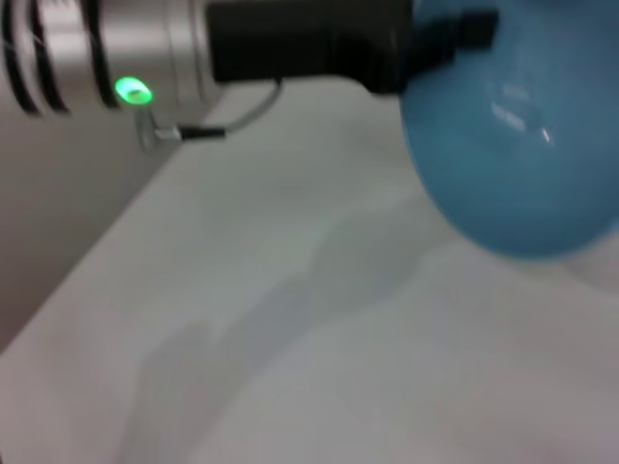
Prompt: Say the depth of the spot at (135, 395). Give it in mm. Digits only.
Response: 519

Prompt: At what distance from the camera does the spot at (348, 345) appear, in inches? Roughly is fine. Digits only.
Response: 16

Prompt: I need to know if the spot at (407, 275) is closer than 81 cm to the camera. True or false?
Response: True.

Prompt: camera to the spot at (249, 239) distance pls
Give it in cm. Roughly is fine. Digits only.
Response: 56

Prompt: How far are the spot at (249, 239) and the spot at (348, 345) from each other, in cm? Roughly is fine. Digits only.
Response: 19

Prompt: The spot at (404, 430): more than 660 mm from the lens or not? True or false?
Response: False.

